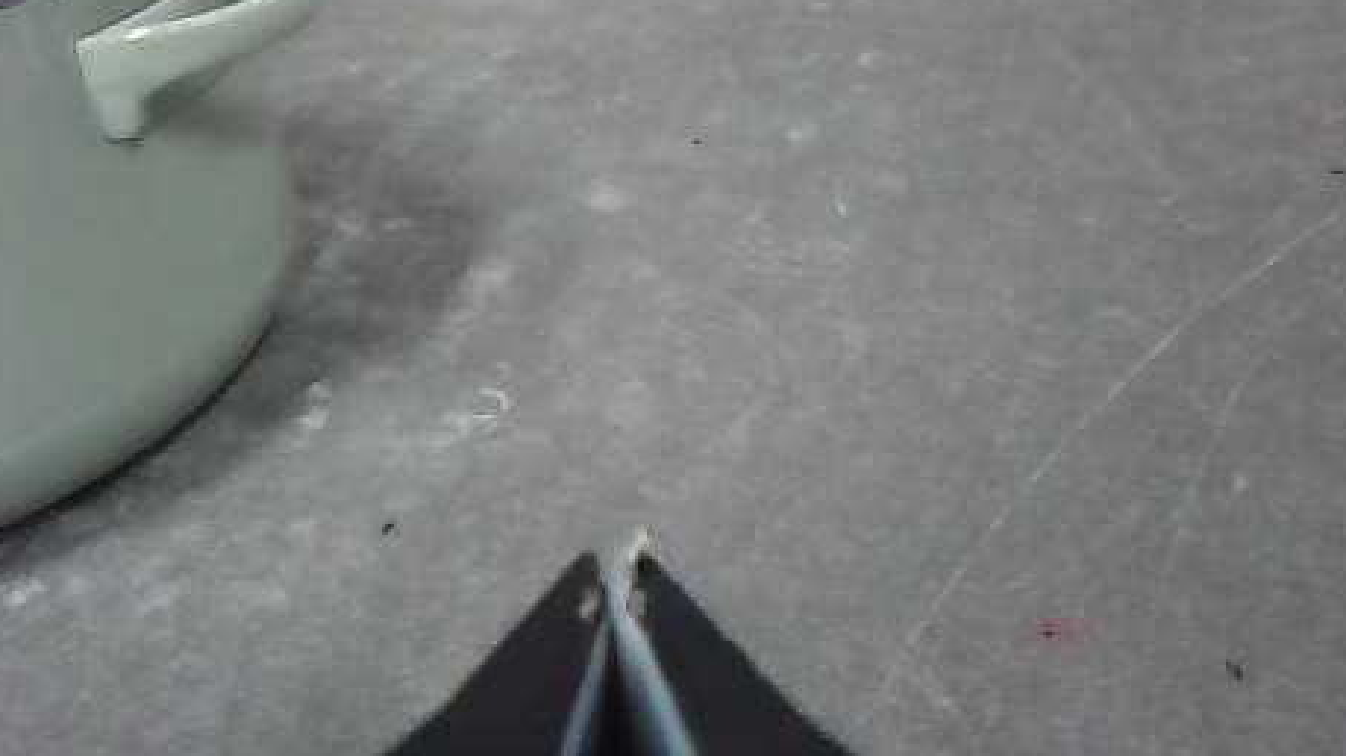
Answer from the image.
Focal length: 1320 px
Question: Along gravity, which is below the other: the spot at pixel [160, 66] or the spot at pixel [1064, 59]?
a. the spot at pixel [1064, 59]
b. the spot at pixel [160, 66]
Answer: a

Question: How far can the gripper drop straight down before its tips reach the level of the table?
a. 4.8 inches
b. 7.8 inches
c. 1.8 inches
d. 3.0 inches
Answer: a

